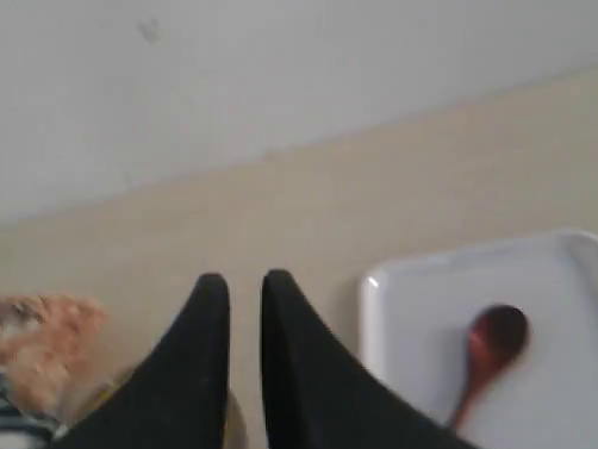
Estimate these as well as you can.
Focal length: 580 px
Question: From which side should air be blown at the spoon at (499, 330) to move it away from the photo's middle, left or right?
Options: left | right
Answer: left

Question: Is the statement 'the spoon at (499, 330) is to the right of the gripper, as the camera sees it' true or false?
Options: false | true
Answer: true

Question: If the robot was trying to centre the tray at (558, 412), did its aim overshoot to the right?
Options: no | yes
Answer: no

